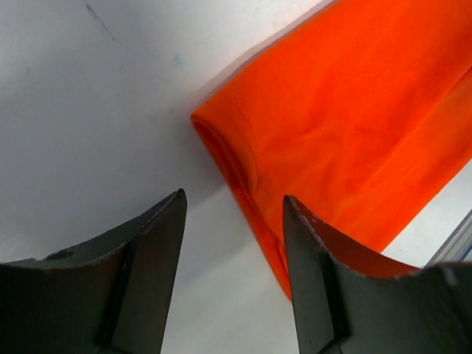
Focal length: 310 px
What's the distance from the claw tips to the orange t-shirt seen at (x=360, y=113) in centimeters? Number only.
10.9

